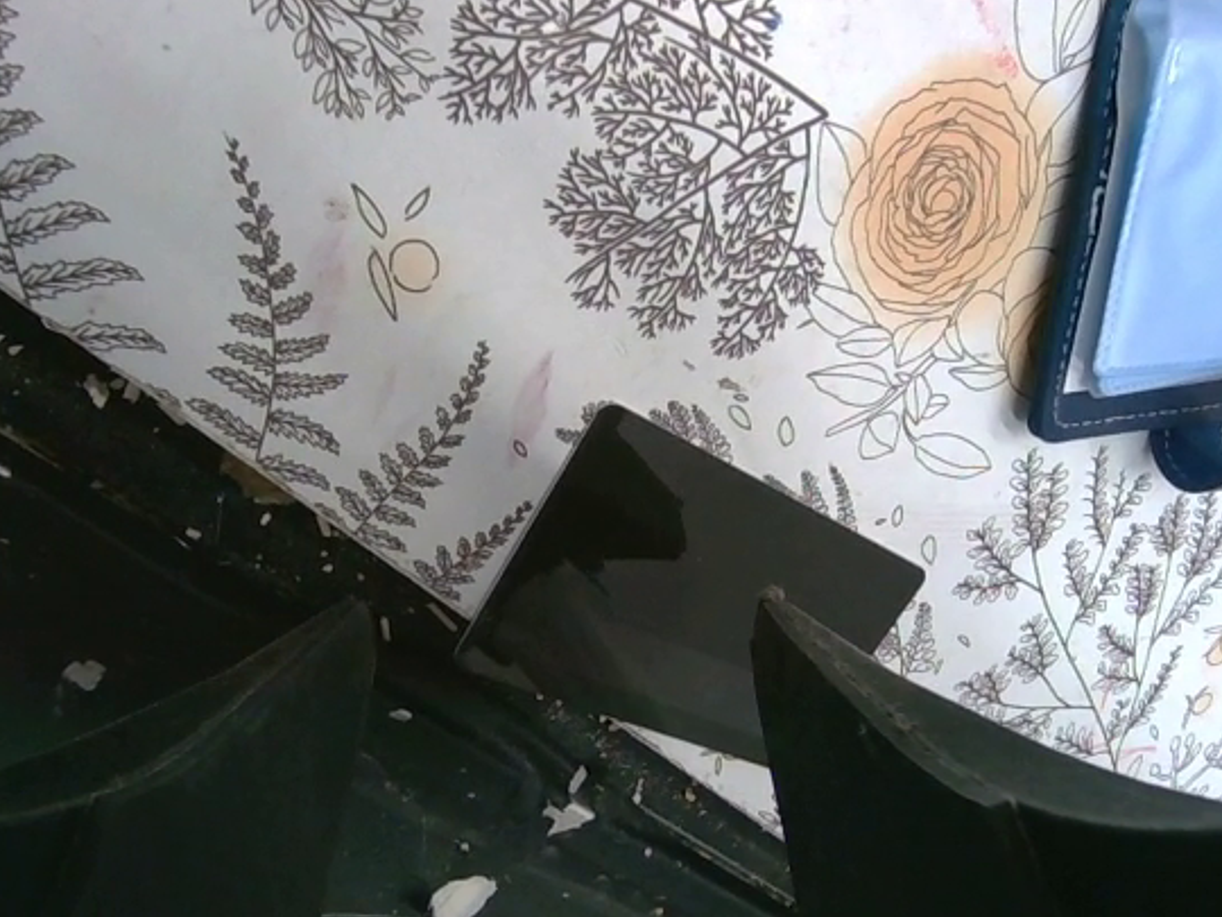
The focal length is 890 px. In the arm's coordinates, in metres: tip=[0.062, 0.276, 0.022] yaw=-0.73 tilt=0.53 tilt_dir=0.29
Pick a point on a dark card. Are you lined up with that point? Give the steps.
Dark card: at (621, 607)
Where the gripper would land: (545, 600)
Gap right in the image ≈ 0.015 m
Gap up in the image ≈ -0.004 m
Image right, in the arm's axes = (cos(yaw), sin(yaw)) = (cos(-0.73), sin(-0.73)) = (0.745, -0.667)
Image up, in the arm's axes = (-sin(yaw), cos(yaw)) = (0.667, 0.745)
Move = gap right × image right + gap up × image up = 0.015 × (0.745, -0.667) + (-0.004) × (0.667, 0.745) = (0.009, -0.013) m
Target = tip + move = (0.062, 0.276) + (0.009, -0.013) = (0.071, 0.263) m
Length of the move = √(0.009² + (-0.013)²) = 0.016 m
Lined up (within 0.02 m)? 0.016 < 0.02, so yes
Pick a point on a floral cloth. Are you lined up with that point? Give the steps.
Floral cloth: at (390, 216)
Where the gripper would land: (545, 600)
Gap right in the image ≈ -0.023 m
Gap up in the image ≈ 0.066 m
Image right, in the arm's axes = (cos(yaw), sin(yaw)) = (cos(-0.73), sin(-0.73)) = (0.745, -0.667)
Image up, in the arm's axes = (-sin(yaw), cos(yaw)) = (0.667, 0.745)
Move = gap right × image right + gap up × image up = -0.023 × (0.745, -0.667) + 0.066 × (0.667, 0.745) = (0.027, 0.065) m
Target = tip + move = (0.062, 0.276) + (0.027, 0.065) = (0.089, 0.341) m
Length of the move = √(0.027² + 0.065²) = 0.070 m
Lined up (within 0.02 m)? 0.070 ≥ 0.02, so no
